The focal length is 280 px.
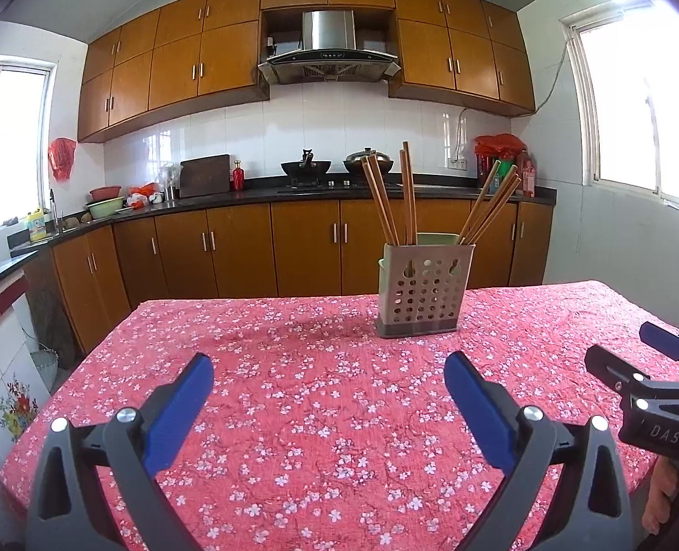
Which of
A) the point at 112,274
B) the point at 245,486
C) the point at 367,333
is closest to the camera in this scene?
the point at 245,486

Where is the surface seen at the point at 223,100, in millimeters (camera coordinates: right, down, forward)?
(-778, -1204, 1525)

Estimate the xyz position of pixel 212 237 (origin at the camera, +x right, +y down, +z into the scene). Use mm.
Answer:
(-710, -216, 1449)

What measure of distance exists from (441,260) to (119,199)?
2356mm

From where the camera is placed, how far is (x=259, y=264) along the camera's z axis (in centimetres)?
152.5

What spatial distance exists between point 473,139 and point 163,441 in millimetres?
2431

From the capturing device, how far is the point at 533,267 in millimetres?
1650

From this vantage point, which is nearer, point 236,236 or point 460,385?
point 460,385

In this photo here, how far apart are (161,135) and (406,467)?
2.471m

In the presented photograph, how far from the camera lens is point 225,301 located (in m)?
0.501

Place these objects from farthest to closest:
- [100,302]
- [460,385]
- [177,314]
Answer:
1. [100,302]
2. [177,314]
3. [460,385]

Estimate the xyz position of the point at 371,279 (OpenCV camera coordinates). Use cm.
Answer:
(18.4, 2.2, 160.3)

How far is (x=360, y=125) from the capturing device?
1.806m

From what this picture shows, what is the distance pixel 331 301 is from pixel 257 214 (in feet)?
3.543

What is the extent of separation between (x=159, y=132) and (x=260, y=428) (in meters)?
2.375

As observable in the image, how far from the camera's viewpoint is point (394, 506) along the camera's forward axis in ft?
0.519

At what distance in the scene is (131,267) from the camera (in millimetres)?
1480

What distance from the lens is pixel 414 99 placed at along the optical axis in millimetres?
1753

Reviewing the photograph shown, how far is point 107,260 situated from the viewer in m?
1.334

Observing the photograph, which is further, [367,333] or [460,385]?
[367,333]

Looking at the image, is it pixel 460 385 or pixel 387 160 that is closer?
pixel 460 385

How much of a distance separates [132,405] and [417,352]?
14.43 inches

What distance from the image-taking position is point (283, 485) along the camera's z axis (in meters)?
0.177
